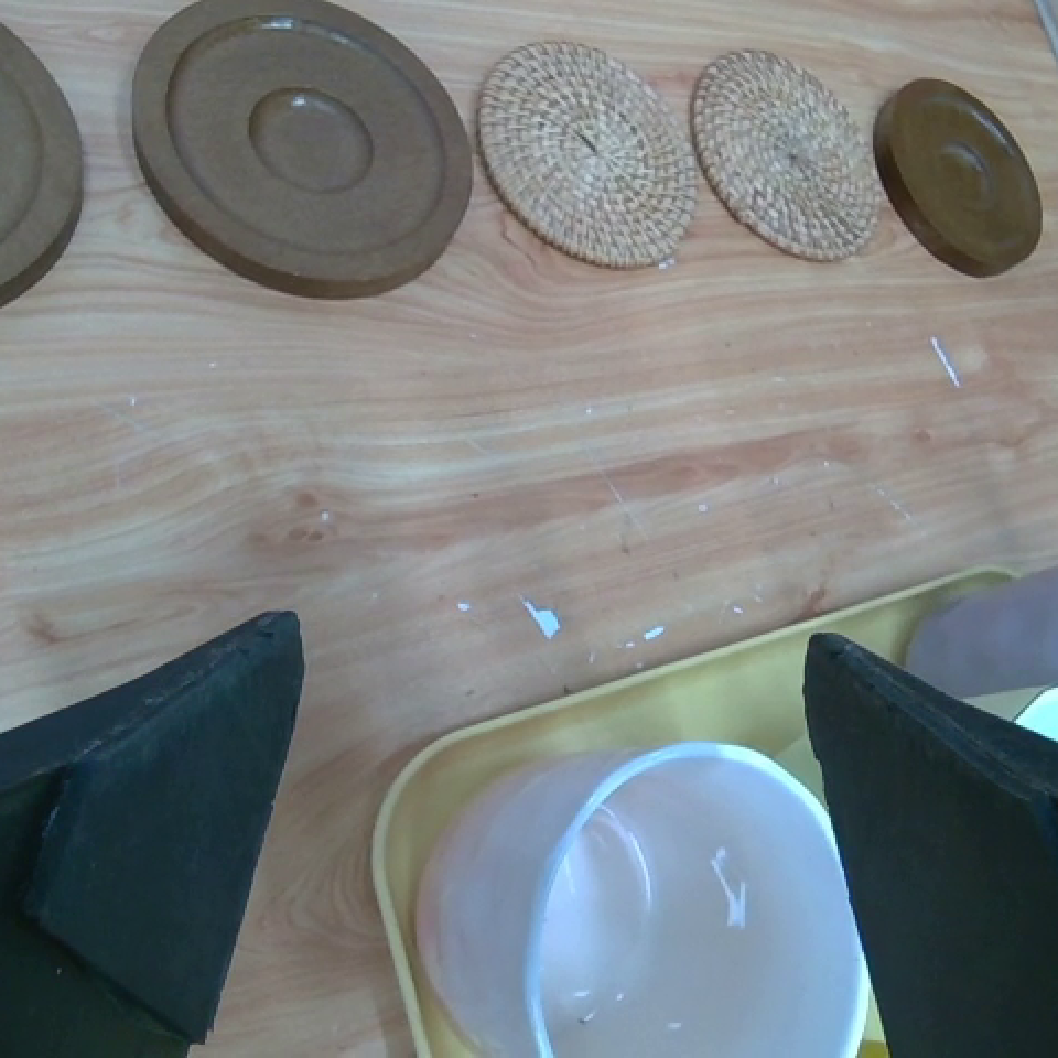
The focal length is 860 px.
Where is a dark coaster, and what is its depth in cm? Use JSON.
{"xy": [303, 144], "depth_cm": 28.4}
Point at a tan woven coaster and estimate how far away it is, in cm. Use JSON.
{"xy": [587, 153], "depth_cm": 33.8}
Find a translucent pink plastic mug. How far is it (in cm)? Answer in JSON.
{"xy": [644, 904], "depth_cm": 25.8}
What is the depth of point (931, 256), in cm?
42.6
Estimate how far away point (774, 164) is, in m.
0.385
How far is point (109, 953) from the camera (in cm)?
8.7
